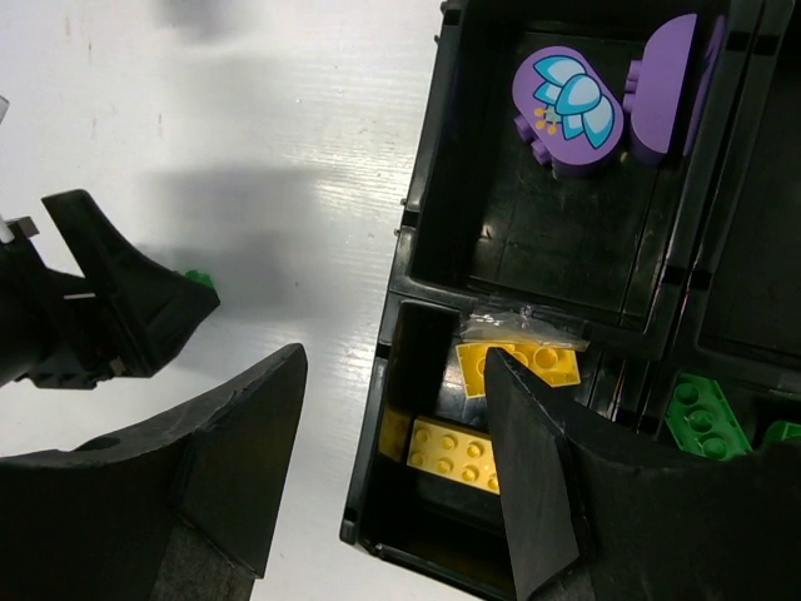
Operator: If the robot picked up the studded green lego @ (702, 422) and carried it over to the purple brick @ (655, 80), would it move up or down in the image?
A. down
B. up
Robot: B. up
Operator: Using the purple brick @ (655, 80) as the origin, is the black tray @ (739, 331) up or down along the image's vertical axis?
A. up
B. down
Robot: B. down
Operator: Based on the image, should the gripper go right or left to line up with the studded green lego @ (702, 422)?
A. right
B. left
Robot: A. right
